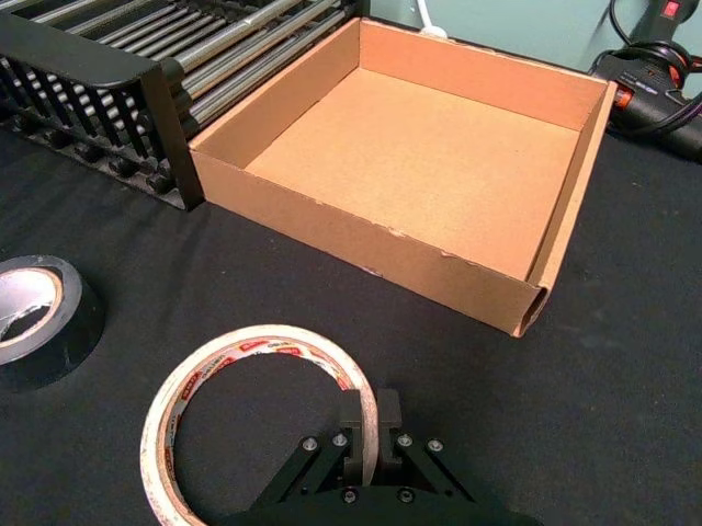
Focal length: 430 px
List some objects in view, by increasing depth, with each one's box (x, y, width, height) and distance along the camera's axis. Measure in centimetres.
1. black tape roll: [0, 255, 104, 136]; 18.4 cm
2. black metal roller rack: [0, 0, 356, 209]; 18.6 cm
3. open cardboard box: [191, 19, 423, 317]; 28.1 cm
4. black corded power tool: [590, 0, 112, 163]; 29.0 cm
5. white cable: [417, 0, 31, 38]; 39.3 cm

